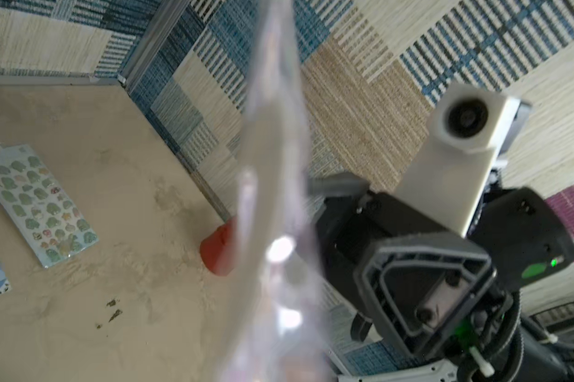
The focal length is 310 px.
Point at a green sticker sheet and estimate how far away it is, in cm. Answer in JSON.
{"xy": [53, 226], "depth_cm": 46.7}
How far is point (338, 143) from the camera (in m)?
0.668
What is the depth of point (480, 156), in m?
0.184
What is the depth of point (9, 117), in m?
0.508
